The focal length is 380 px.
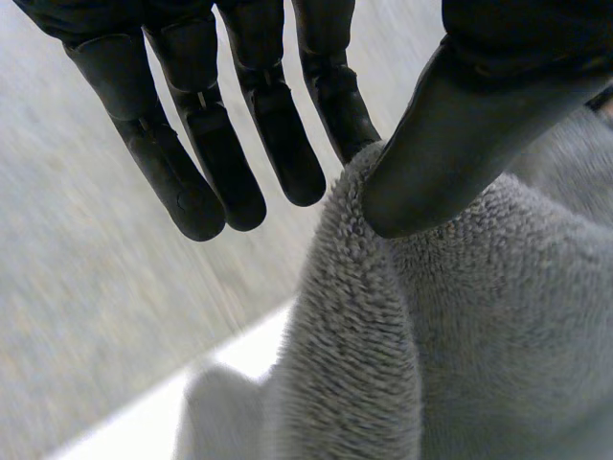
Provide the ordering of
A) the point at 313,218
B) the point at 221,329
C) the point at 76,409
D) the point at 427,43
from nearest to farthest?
the point at 76,409
the point at 221,329
the point at 313,218
the point at 427,43

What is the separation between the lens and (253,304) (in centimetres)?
72.1

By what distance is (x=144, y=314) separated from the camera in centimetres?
63.1

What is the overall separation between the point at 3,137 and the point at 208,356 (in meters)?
0.479

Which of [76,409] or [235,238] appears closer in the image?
[76,409]

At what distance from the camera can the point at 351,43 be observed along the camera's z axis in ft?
3.033

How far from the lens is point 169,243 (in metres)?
0.666

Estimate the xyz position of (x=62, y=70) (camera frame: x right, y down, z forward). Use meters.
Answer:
(-0.411, -0.274, 0.626)

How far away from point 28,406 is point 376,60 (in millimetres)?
998

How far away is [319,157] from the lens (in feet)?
2.750

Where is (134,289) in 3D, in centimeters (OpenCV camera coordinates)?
(-29.1, 9.6, 63.1)

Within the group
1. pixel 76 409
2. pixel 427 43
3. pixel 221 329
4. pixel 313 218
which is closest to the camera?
pixel 76 409

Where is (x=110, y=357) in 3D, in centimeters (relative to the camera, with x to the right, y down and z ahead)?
(-31.6, 20.1, 60.0)

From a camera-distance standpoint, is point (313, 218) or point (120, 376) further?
point (313, 218)

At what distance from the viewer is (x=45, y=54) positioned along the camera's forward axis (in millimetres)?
618

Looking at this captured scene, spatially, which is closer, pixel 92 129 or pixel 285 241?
pixel 92 129

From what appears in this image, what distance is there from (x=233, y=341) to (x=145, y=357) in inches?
5.86

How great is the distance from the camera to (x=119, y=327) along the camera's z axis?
2.007 ft

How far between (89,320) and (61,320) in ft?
0.124

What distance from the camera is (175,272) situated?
0.665 metres

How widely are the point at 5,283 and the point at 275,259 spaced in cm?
43.5

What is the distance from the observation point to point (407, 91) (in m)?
0.994

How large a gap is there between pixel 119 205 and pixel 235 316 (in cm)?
28.3
